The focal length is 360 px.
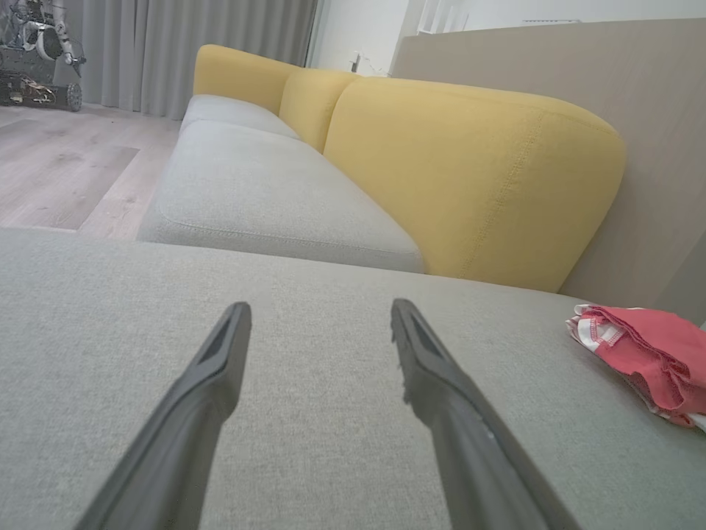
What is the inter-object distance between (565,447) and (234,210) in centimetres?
57.0

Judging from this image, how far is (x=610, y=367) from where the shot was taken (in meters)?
0.438

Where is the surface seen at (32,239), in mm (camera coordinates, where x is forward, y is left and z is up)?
(360, 354, 29)

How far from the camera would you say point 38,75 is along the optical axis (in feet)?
7.596

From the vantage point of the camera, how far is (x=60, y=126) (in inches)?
81.66

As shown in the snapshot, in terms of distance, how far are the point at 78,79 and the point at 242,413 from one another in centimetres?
341.5

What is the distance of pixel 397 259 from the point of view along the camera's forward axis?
0.742 metres

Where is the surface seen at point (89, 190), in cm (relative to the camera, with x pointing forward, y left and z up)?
(135.6, 106.4, 30.6)

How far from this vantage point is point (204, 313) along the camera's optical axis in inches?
12.17

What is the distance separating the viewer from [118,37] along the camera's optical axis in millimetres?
2831

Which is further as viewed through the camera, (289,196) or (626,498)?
(289,196)

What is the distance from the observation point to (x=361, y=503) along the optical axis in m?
0.205

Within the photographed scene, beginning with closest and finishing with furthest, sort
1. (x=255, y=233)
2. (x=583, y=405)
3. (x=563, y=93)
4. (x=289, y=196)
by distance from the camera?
(x=583, y=405)
(x=255, y=233)
(x=289, y=196)
(x=563, y=93)

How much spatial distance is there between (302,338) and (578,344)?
362 mm

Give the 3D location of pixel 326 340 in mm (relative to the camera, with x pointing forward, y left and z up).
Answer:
(322, 24, -68)

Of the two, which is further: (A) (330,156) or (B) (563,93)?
(A) (330,156)

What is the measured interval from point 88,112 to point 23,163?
1.567m

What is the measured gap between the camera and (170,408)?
6.7 centimetres

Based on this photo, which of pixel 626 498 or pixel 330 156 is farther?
pixel 330 156

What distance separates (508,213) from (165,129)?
9.507ft

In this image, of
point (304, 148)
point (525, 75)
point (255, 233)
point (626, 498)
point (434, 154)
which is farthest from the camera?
point (304, 148)

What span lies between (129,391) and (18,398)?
0.062m

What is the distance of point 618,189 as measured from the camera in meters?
0.815
